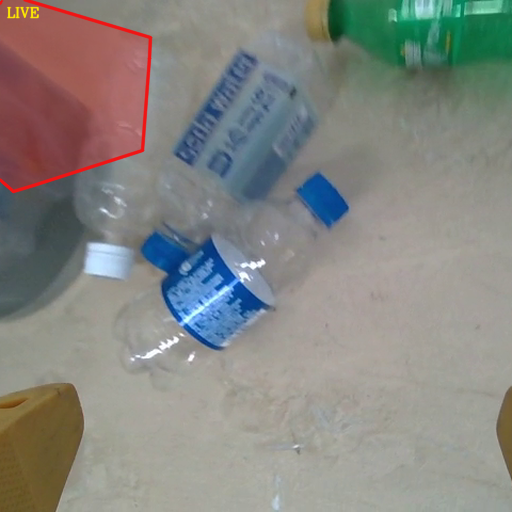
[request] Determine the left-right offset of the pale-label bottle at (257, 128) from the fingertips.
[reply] left: 20 millimetres
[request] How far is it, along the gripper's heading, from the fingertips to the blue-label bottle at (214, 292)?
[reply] 122 millimetres
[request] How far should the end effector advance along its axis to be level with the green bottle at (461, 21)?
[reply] 185 millimetres
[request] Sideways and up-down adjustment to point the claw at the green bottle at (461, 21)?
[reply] right: 90 millimetres and up: 83 millimetres
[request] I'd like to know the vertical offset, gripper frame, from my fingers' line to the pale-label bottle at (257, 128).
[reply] up: 27 millimetres
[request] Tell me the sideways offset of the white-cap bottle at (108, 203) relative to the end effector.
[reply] left: 121 millimetres
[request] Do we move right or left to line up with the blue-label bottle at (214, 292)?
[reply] left
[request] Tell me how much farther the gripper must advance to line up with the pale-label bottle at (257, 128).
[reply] 182 millimetres
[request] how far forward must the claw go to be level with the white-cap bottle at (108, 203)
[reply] 193 millimetres
